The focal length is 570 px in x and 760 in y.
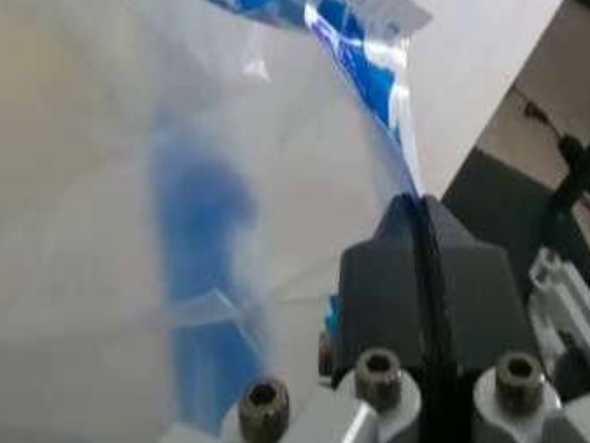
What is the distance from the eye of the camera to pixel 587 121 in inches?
86.33

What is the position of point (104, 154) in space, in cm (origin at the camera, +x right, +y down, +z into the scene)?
(-13.7, -3.6, 43.5)

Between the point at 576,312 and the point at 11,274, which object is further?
the point at 11,274

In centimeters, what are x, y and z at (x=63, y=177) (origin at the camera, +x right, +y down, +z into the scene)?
(-16.5, -2.3, 43.6)

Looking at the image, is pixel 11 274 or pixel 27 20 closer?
pixel 27 20

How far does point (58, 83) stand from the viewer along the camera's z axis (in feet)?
1.29

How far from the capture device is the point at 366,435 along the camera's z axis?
0.250ft

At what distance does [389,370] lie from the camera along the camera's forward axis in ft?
0.28

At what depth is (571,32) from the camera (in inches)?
108.46

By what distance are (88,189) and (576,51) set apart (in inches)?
108.17

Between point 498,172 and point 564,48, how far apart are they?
4.851 ft

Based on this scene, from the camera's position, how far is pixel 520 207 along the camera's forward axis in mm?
1373

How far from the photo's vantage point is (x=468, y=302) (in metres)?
0.10

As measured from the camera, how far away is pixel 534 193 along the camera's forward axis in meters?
1.46

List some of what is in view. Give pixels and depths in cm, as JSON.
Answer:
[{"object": "garbage bag", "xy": [74, 174], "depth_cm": 43.7}]

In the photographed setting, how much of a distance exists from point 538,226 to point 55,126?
48.21 inches

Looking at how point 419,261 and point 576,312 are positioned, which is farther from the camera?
point 576,312

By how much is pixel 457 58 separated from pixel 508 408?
52.7 centimetres
